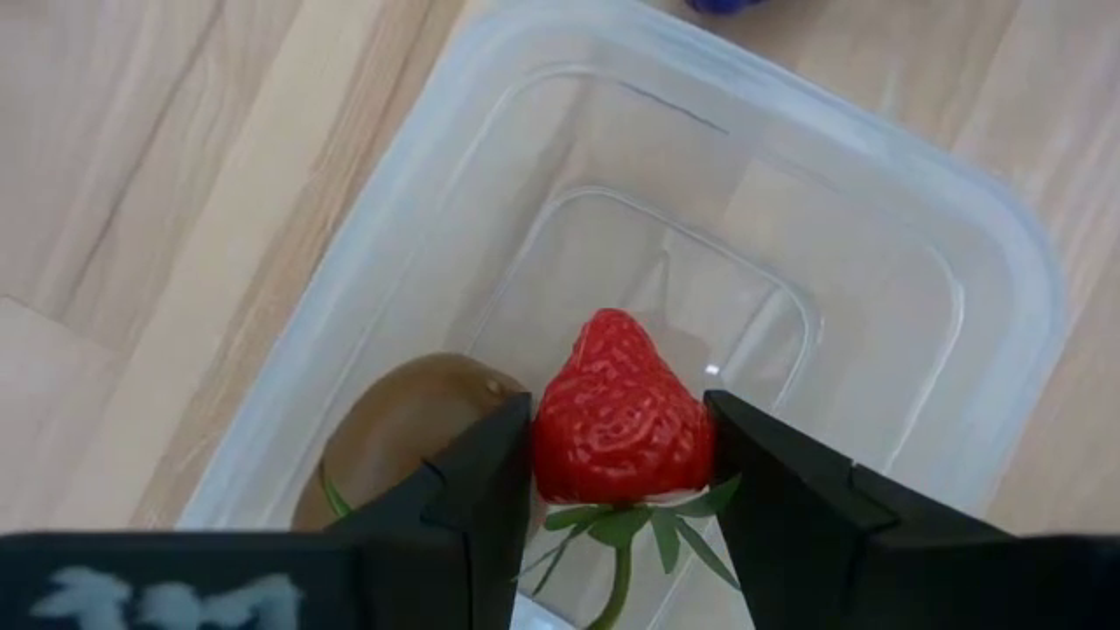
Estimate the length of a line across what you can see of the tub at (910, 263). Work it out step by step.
Real size ~ 19.7 cm
Edge pixels: (320, 266), (1050, 249)
Apparent size = sqrt((1050 - 320)**2 + (266 - 249)**2) = 730 px
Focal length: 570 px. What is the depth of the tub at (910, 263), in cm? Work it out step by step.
Distance from the camera = focal length * real size / apparent size = 570 * 19.7 / 730 = 15.4 cm
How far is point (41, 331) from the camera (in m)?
0.169
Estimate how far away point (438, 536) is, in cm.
5.6
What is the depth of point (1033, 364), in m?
0.145
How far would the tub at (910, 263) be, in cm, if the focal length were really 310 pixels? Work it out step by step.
Distance from the camera = focal length * real size / apparent size = 310 * 19.7 / 730 = 8.4 cm
